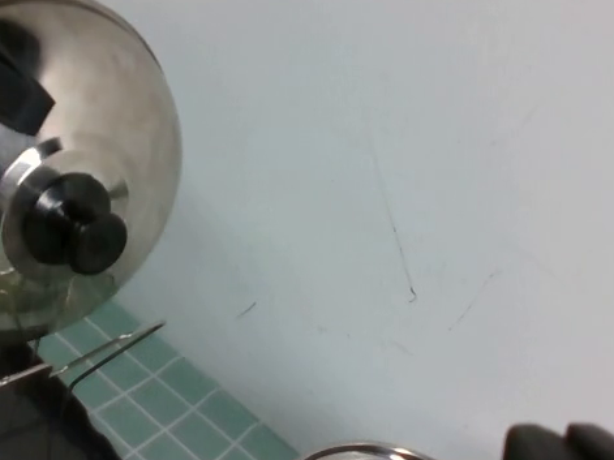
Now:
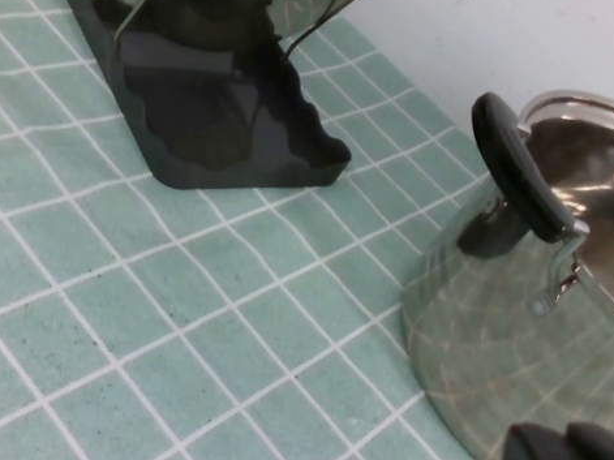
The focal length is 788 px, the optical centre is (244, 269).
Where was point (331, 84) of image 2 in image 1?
[134, 406]
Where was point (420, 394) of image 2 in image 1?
out of view
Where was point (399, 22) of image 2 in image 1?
[195, 327]
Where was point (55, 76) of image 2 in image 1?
out of view
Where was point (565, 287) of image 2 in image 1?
out of view
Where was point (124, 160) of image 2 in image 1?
out of view
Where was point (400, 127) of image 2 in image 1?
[202, 438]
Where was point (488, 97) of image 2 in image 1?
out of view
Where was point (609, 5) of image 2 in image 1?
[358, 322]
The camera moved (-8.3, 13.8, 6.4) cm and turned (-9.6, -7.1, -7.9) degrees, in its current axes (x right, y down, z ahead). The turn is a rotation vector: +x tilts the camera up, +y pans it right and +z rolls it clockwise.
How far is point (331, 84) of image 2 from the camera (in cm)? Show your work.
In image 1: (134, 406)
Lens distortion: small
Without the rotation = (134, 406) rotated by (9.6, 7.1, 7.9) degrees = (225, 263)
Shift in y = 263 - 84 = 179 px
Pixels from centre = 263 - 269 = -6 px
Depth = (focal length · move down - pixels from centre · move ahead) / shift = (788 · 13.8 - (-6) · 6.4) / 179 = (10874.4 - (-38.4)) / 179 = 10912.8 / 179 = 61.0 cm
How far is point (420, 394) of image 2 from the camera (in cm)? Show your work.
In image 1: out of view, so can't triangulate
Depth ≈ 44.3 cm
